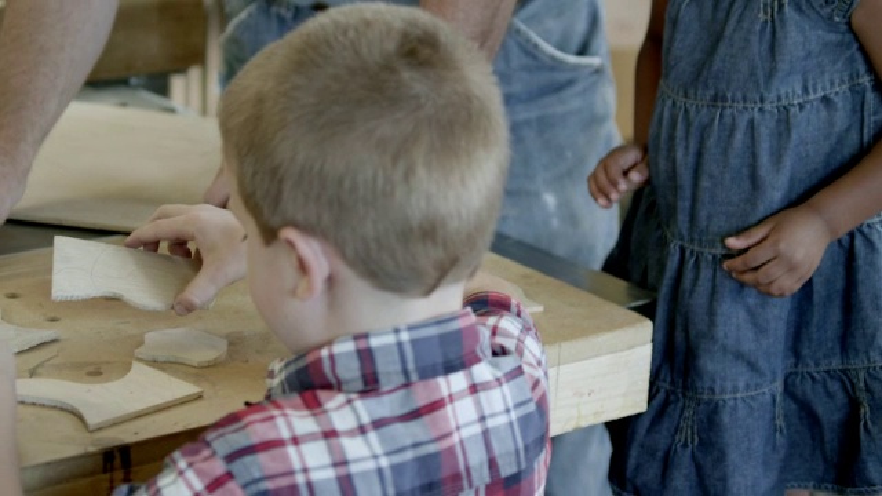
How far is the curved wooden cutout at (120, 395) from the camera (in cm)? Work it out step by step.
Opposite edges: (24, 403), (181, 380)
True span ≈ 12.7 cm
Span in the image = √((181 − 24)² + (403 − 380)²) = 159 px
Focal length ≈ 1310 px
Distance from the camera = focal length × true span / span in the image = 1310 × 12.7 / 159 = 104.6 cm
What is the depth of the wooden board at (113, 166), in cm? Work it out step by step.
Opposite edges: (35, 158), (212, 181)
True span ≈ 25.0 cm
Span in the image = √((212 − 35)² + (181 − 158)²) = 178 px
Distance from the camera = focal length × true span / span in the image = 1310 × 25.0 / 178 = 184.0 cm
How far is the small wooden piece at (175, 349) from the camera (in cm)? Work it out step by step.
Opposite edges: (137, 347), (225, 358)
True span ≈ 7.8 cm
Span in the image = √((225 − 137)² + (358 − 347)²) = 89 px
Distance from the camera = focal length × true span / span in the image = 1310 × 7.8 / 89 = 114.8 cm
